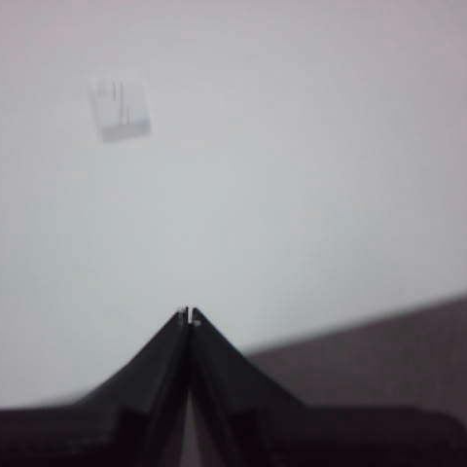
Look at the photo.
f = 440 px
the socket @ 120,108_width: 9.2 centimetres
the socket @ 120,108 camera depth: 75.0 centimetres
